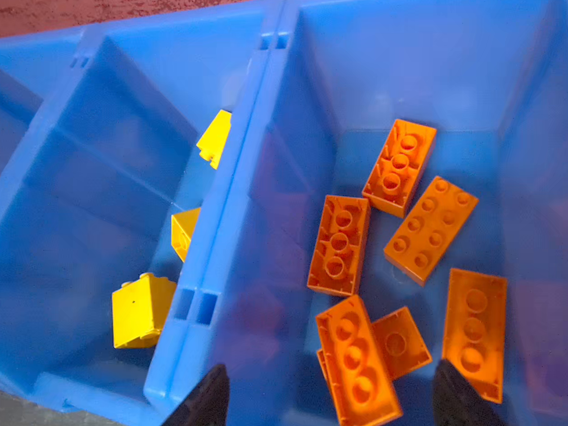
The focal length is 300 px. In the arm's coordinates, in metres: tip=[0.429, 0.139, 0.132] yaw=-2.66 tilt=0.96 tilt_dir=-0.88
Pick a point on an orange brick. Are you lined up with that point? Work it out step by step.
Orange brick: at (356, 368)
Where the gripper would land if it went straight down: (367, 376)
Gap right in the image ≈ -0.006 m
Gap up in the image ≈ 0.004 m
Image right, in the arm's axes = (cos(yaw), sin(yaw)) = (cos(-2.66), sin(-2.66)) = (-0.886, -0.463)
Image up, in the arm's axes = (-sin(yaw), cos(yaw)) = (0.463, -0.886)
Move = gap right × image right + gap up × image up = -0.006 × (-0.886, -0.463) + 0.004 × (0.463, -0.886) = (0.007, -0.001) m
New position = tip + move = (0.429, 0.139) + (0.007, -0.001) = (0.436, 0.138) m
Distance to move = √(0.007² + (-0.001)²) = 0.007 m
Lined up (within 0.02 m)? 0.007 < 0.02, so yes
